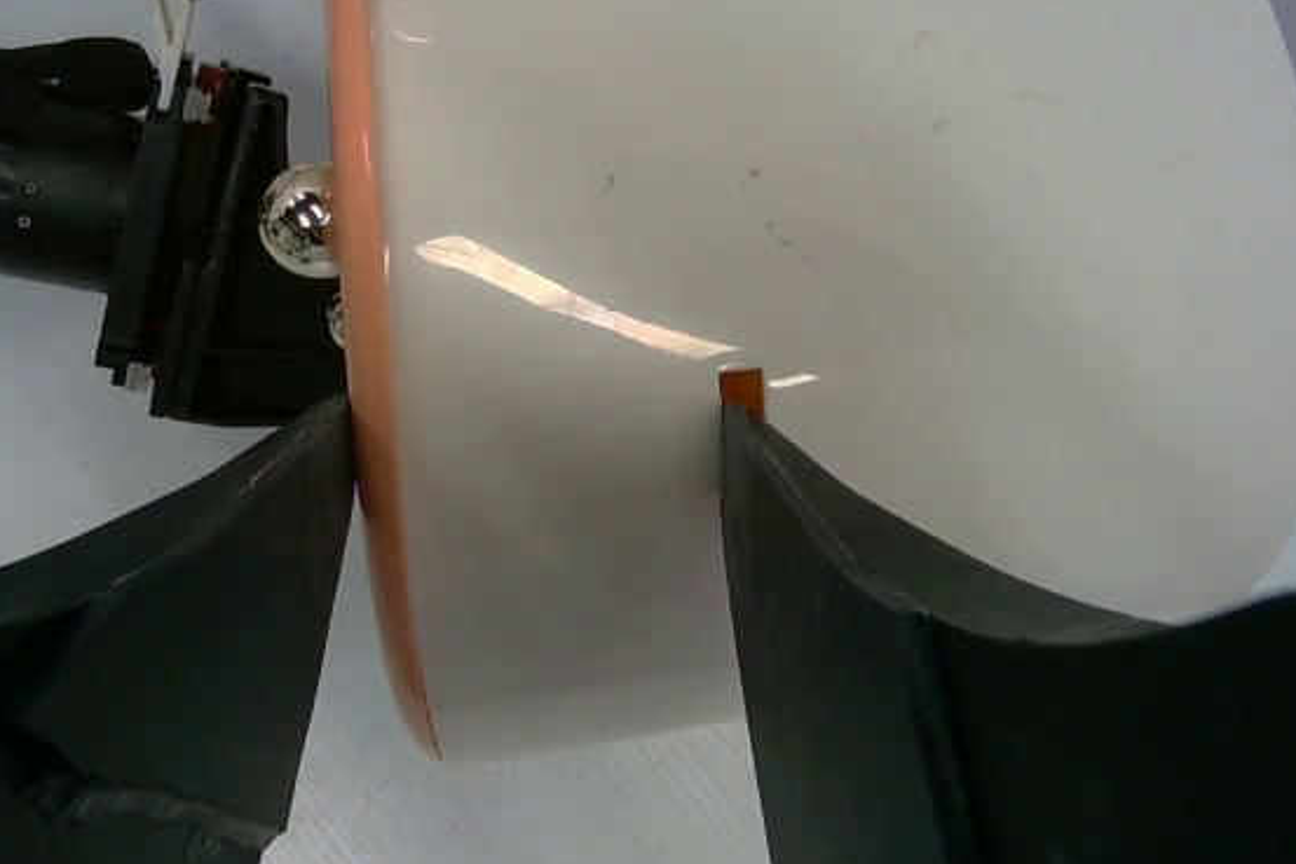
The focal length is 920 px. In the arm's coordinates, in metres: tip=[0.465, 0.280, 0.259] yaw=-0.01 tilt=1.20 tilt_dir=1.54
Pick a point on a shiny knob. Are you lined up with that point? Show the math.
Shiny knob: pixel (298, 235)
Spot straight below the gripper: (538, 427)
Error right in the image ≈ -0.047 m
Error up in the image ≈ 0.042 m
Image right, in the arm's axes = (cos(yaw), sin(yaw)) = (cos(-0.01), sin(-0.01)) = (1.000, -0.010)
Image up, in the arm's axes = (-sin(yaw), cos(yaw)) = (0.010, 1.000)
Move = error right * image right + error up * image up = -0.047 * (1.000, -0.010) + 0.042 * (0.010, 1.000) = (-0.047, 0.042) m
Goal = tip + move = (0.465, 0.280) + (-0.047, 0.042) = (0.418, 0.322) m
Distance to move = sqrt((-0.047)^2 + 0.042^2) = 0.063 m
Lined up (within 0.02 m)? 0.063 >= 0.02, so no
